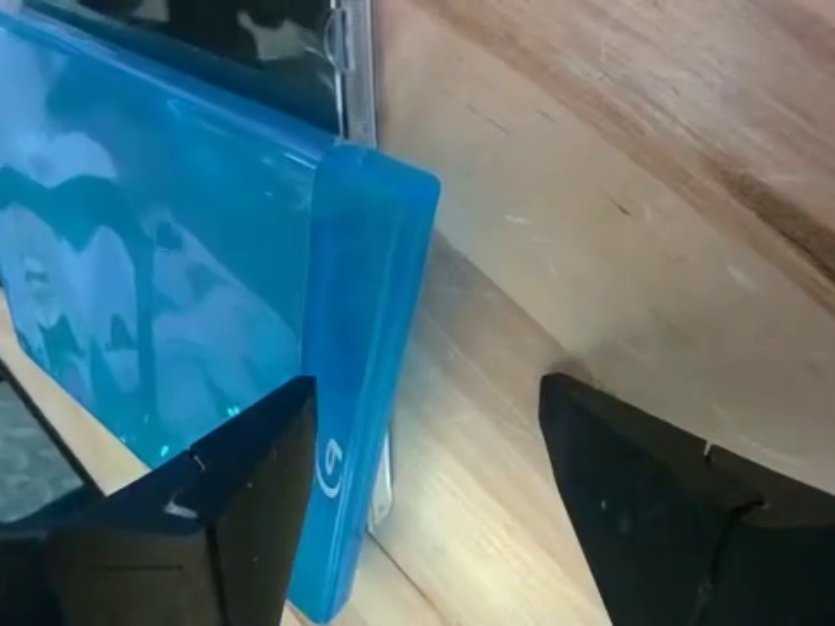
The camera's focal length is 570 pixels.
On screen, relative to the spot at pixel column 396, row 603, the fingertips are higher.
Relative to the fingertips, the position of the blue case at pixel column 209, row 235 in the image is higher.
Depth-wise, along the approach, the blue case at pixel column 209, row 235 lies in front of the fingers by 1.6 inches.
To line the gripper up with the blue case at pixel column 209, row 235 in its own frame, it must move 1.0 inches up.
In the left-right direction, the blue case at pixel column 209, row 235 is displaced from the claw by 2.2 inches left.
